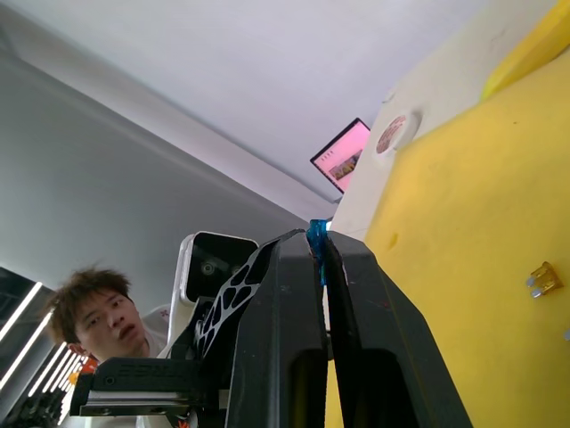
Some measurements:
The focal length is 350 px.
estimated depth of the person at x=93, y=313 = 34.1 inches
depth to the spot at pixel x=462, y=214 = 13.3 inches
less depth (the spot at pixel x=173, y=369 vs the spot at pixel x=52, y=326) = The spot at pixel x=173, y=369
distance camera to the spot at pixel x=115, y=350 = 34.1 inches
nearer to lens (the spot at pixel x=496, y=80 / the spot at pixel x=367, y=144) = The spot at pixel x=496, y=80
